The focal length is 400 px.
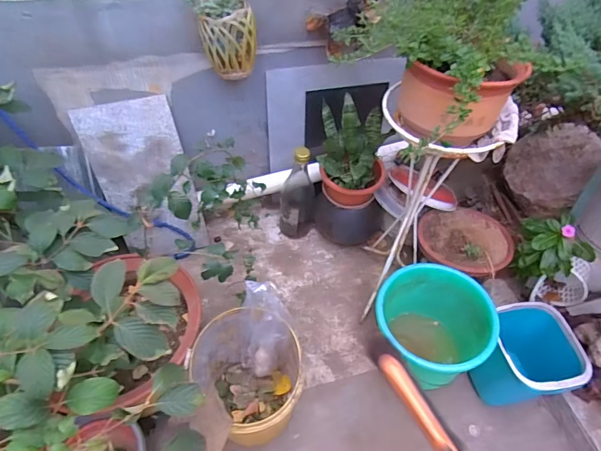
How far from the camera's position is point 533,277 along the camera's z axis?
1325 millimetres

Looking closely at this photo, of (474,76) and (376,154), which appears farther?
(376,154)

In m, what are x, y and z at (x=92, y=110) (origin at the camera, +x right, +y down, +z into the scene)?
(-0.635, -0.352, 1.221)

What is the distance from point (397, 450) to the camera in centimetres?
114.8

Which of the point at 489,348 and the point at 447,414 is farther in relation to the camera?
the point at 447,414

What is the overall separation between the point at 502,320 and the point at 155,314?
1082 millimetres

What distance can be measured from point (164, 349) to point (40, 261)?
0.402m

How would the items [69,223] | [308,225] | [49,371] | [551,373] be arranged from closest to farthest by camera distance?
[49,371], [69,223], [551,373], [308,225]

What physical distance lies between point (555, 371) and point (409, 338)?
42.0 cm

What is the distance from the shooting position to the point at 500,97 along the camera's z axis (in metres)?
0.779

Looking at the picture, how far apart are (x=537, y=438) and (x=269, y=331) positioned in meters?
0.842

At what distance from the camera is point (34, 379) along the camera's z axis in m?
0.497

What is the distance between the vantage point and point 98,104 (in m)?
1.237

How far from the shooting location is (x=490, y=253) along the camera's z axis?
1299 mm

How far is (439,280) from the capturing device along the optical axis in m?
1.240

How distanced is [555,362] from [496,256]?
13.46 inches

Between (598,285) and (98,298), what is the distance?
1.622 meters

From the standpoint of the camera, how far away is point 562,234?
44.00 inches

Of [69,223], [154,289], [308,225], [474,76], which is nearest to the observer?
[154,289]

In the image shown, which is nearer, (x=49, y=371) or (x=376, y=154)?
(x=49, y=371)

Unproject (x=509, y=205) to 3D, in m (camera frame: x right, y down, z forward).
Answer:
(0.840, -0.082, 1.611)

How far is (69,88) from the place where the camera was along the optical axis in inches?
46.50

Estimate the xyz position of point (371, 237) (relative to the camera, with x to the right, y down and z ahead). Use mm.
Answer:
(281, 47, 1581)
